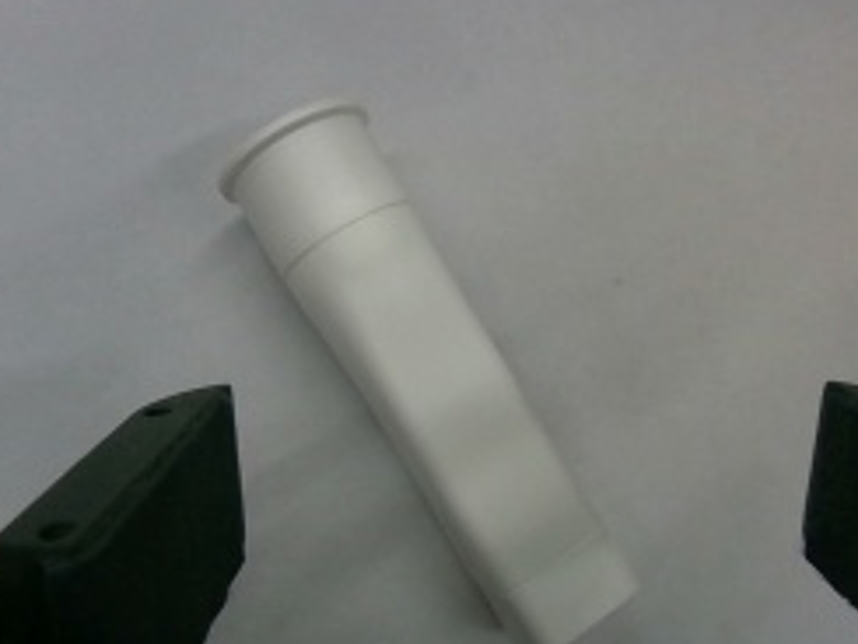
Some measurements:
The width across the white tube located at <432, 372> works out to 2.1 centimetres.
The camera is separated from the white tube located at <432, 372> by 11.2 centimetres.
